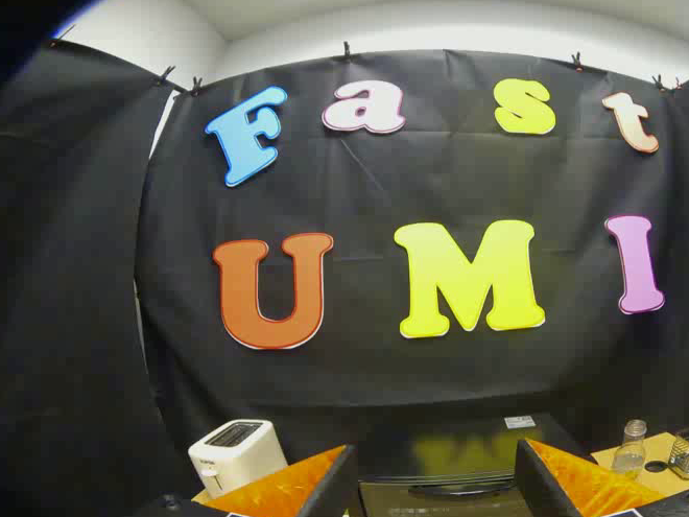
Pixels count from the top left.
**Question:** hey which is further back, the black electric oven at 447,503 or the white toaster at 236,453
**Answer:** white toaster

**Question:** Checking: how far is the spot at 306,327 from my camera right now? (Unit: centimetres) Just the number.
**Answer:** 72.4

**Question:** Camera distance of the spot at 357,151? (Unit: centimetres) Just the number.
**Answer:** 83.8

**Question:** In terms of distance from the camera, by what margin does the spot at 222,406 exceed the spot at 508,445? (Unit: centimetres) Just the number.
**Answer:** 37.5

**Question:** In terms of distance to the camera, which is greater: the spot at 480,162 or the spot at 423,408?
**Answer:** spot at 480,162

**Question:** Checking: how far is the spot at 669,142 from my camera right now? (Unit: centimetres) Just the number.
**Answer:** 59.4

